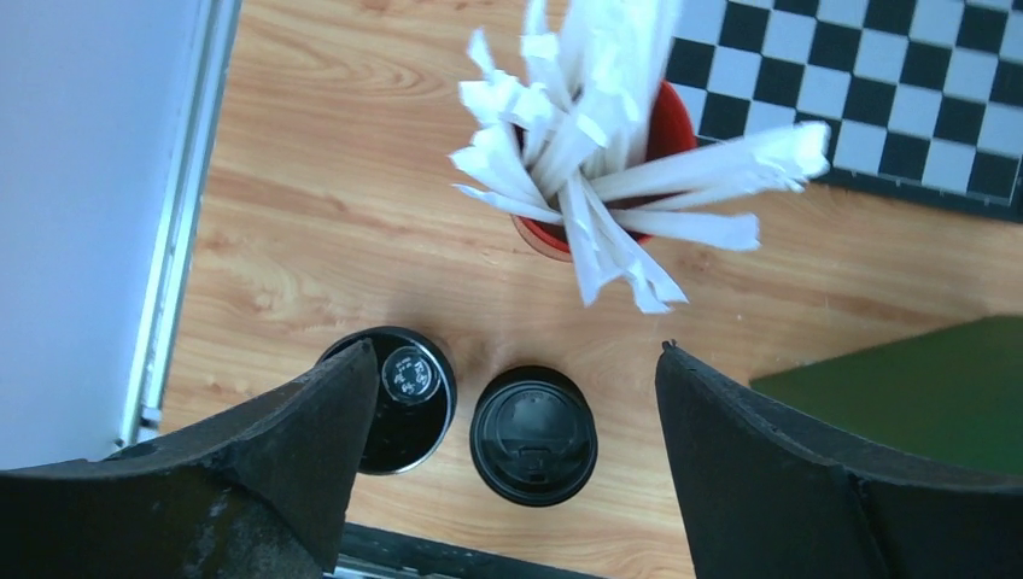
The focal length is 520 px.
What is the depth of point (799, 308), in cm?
42.6
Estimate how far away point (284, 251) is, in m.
0.430
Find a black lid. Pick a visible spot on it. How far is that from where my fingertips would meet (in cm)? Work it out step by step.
Where the fingertips would meet: at (516, 355), depth ~ 14.9 cm
Black lid: at (535, 431), depth ~ 38.0 cm
Ahead = object depth - fingertip depth = 38.0 - 14.9 = 23.1 cm
Right of the fingertips ~ 1.1 cm
Down from the fingertips ~ 8.2 cm
Total distance = sqrt(ahead**2 + right**2 + down**2) = sqrt(23.1**2 + 1.1**2 + 8.2**2) = 24.5 cm
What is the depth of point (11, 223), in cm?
34.1
